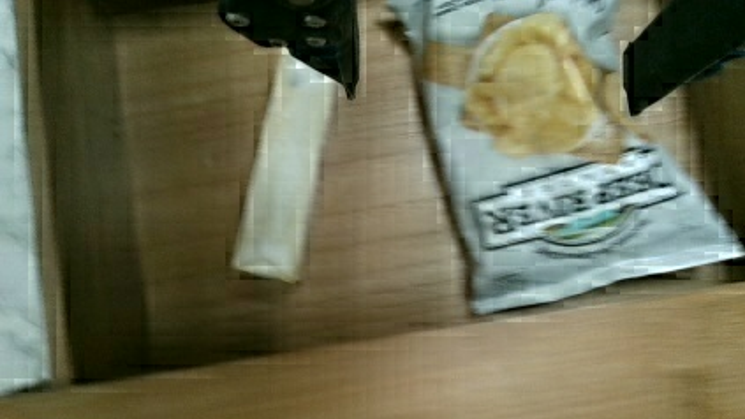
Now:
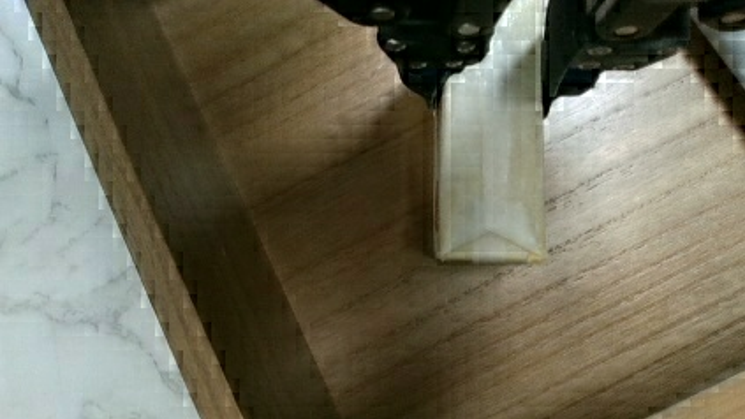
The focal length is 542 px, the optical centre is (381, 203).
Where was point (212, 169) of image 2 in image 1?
[121, 162]
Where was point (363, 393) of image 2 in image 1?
[169, 335]
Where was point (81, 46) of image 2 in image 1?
[50, 84]
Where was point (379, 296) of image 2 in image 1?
[203, 278]
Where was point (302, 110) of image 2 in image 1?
[199, 142]
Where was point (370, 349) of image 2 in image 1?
[184, 309]
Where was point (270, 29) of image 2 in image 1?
[199, 83]
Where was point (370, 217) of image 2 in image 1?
[216, 226]
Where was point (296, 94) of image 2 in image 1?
[200, 131]
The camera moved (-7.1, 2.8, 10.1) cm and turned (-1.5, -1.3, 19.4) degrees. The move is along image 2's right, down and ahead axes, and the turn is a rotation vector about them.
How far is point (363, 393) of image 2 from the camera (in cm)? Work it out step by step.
Match in image 1: (169, 335)
Lens distortion: small
With the camera's turn undone = (169, 335) rotated by (1.5, 1.3, -19.4) degrees = (237, 379)
Parallax in x = 237 − 363 = -126 px
Pixels from centre = 237 − 381 = -144 px
Depth = (focal length × move right − pixels from centre × move ahead) / parallax = (542 × (-7.1) − (-144) × 10.1) / (-126) = (-3848.2 − (-1454.4)) / (-126) = -2393.8 / (-126) = 19.0 cm
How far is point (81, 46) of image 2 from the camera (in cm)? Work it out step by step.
Match in image 1: (50, 84)
Lens distortion: small
With the camera's turn undone = (50, 84) rotated by (1.5, 1.3, -19.4) degrees = (43, 185)
Parallax in y = 185 − 46 = 139 px
Pixels from centre = 185 − 203 = -18 px
Depth = (focal length × move down − pixels from centre × move ahead) / parallax = (542 × 2.8 − (-18) × 10.1) / 139 = (1517.6 − (-181.8)) / 139 = 1699.4 / 139 = 12.2 cm
